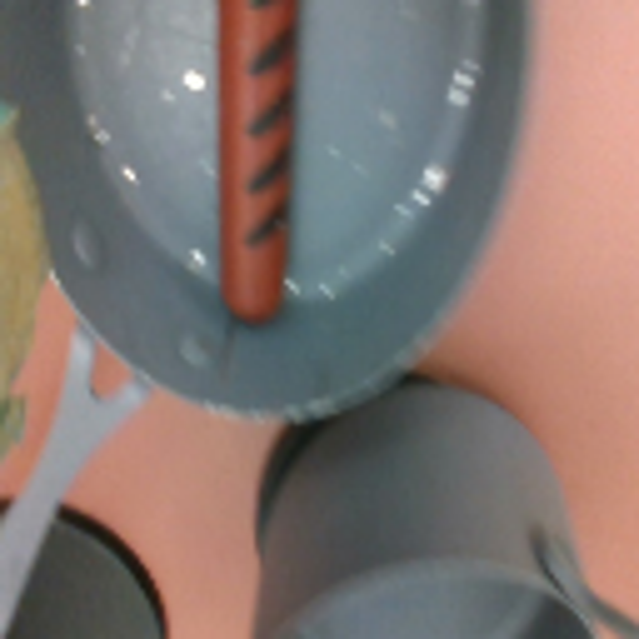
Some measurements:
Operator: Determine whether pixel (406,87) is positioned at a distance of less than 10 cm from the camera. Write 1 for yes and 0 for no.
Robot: 0
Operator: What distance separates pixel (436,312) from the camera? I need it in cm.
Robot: 23.9 cm
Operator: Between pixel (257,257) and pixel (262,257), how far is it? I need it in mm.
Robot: 2 mm
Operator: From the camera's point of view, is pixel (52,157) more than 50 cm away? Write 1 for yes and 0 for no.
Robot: 0
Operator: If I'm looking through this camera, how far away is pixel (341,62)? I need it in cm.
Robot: 25.7 cm
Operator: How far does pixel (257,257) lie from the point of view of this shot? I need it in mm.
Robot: 262 mm
